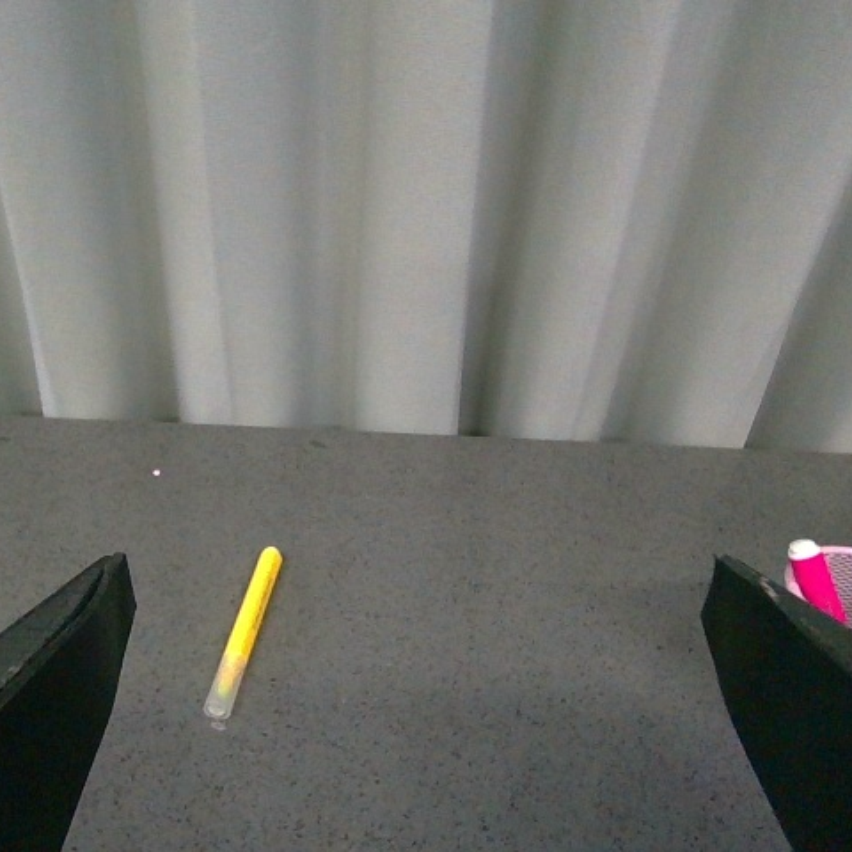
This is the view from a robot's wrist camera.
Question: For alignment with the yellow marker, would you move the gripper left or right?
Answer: left

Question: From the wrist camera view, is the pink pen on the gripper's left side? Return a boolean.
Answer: false

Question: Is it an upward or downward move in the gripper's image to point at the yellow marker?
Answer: down

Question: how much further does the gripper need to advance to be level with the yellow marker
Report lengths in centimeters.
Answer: approximately 22.2 cm

